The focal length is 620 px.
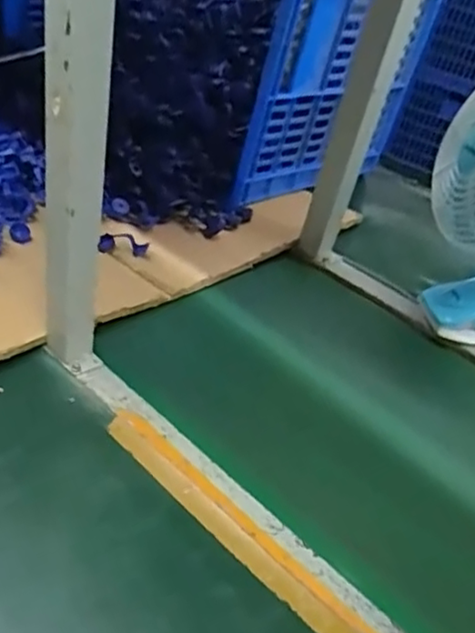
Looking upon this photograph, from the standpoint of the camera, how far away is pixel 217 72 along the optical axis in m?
1.066

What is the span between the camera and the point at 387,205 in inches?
46.55

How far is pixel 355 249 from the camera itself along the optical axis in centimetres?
100.6

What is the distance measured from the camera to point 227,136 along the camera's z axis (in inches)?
40.31

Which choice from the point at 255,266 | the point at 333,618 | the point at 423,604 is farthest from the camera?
the point at 255,266

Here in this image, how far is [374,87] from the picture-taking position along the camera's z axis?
0.823 metres

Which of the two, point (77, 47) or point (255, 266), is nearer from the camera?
point (77, 47)

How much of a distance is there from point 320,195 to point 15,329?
462mm

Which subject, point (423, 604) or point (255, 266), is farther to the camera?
point (255, 266)

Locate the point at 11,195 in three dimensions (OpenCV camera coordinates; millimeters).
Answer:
(-314, -163, 870)

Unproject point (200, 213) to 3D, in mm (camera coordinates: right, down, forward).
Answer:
(-58, -142, 944)

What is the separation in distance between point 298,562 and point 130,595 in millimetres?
147

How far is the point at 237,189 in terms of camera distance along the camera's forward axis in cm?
96.3

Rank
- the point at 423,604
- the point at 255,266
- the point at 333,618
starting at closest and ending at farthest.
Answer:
the point at 333,618
the point at 423,604
the point at 255,266

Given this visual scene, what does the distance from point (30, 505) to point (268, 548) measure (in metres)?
0.214

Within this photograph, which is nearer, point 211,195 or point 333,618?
point 333,618

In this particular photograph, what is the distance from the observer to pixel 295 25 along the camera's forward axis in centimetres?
89.1

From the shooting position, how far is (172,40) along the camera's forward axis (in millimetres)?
1083

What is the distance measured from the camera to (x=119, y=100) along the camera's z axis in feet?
3.360

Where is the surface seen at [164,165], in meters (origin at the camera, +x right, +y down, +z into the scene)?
(-0.111, -0.211, 0.951)

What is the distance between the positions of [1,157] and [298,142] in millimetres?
440

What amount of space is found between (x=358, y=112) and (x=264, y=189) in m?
0.208

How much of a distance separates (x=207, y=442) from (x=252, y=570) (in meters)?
0.185
